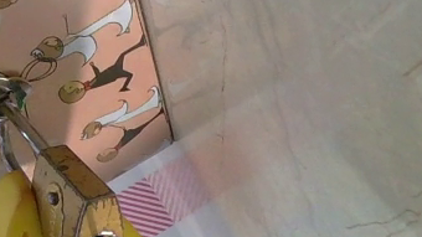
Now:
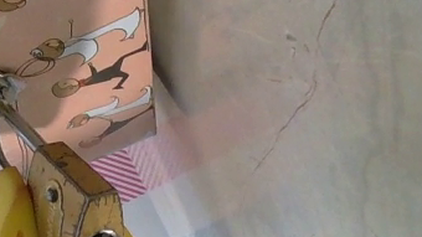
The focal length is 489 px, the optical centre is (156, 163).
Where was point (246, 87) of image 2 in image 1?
[191, 60]
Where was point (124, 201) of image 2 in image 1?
[153, 235]
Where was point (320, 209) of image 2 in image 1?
[267, 161]
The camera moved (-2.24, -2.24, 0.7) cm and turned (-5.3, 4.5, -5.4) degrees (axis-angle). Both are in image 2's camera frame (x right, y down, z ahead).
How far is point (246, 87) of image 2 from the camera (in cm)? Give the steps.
In image 1: (191, 60)
Lens distortion: small
With the camera's turn undone = (191, 60) rotated by (5.3, -4.5, 5.4) degrees = (165, 14)
Disparity in x = 165 - 246 = -81 px
Pixels from centre = 165 - 156 = 9 px
Depth = (focal length × move right - pixels from centre × move ahead) / disparity = (489 × (-2.24) - 9 × 0.7) / (-81) = (-1095.36 - 6.3) / (-81) = -1101.66 / (-81) = 13.6 cm
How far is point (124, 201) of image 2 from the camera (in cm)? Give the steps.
In image 1: (153, 235)
Lens distortion: small
With the camera's turn undone = (153, 235) rotated by (5.3, -4.5, 5.4) degrees = (110, 187)
Disparity in x = 110 - 124 = -14 px
Pixels from centre = 110 - 156 = -46 px
Depth = (focal length × move right - pixels from centre × move ahead) / disparity = (489 × (-2.24) - (-46) × 0.7) / (-14) = (-1095.36 - (-32.2)) / (-14) = -1063.16 / (-14) = 75.9 cm
